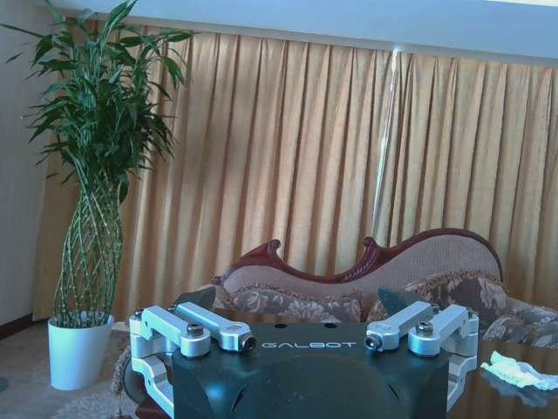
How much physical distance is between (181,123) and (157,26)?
0.75 m

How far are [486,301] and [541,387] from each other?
4.171ft

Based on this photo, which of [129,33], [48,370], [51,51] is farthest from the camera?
[129,33]

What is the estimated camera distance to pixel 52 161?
258.7cm

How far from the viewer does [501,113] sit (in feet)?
8.50

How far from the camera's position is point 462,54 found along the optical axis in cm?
254.6

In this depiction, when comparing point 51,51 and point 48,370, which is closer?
point 48,370

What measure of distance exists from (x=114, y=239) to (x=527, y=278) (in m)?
2.89

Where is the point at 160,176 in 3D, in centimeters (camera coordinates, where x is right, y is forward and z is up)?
(-90.8, 261.7, 28.1)

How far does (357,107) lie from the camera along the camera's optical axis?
8.490ft

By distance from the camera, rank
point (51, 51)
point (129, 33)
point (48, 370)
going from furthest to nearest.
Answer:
point (129, 33), point (51, 51), point (48, 370)

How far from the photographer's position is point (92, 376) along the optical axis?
6.286 ft

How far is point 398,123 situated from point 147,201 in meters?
1.99

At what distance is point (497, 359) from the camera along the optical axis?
0.68 m

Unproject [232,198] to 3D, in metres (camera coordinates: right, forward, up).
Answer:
(-0.363, 2.624, 0.115)

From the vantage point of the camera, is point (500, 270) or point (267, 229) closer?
point (500, 270)

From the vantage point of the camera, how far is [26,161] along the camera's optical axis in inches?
94.41

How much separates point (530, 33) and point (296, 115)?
5.015 feet

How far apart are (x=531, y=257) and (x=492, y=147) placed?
0.88 metres

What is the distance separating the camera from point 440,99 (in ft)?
8.57

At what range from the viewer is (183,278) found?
2638mm

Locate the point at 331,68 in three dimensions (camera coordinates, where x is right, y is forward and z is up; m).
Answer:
(0.393, 2.598, 1.100)
